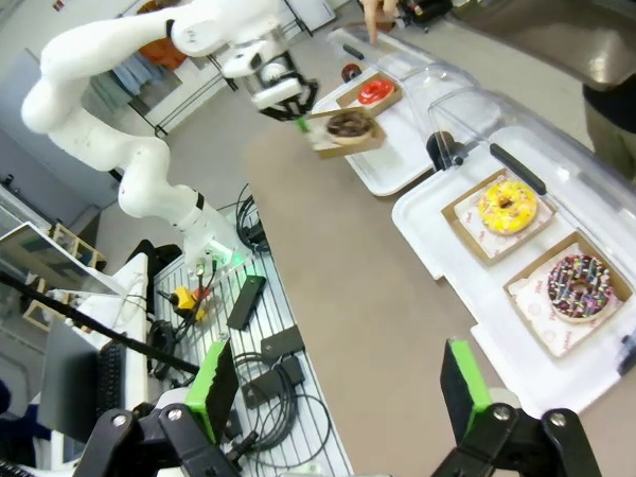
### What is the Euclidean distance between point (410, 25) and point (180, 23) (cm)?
283.7 centimetres

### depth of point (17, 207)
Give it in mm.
3401 millimetres

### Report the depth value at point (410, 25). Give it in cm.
281.6 centimetres

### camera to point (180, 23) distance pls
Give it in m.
0.559 metres

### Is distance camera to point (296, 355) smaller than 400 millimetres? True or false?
false

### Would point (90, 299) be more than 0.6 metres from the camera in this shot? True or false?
true

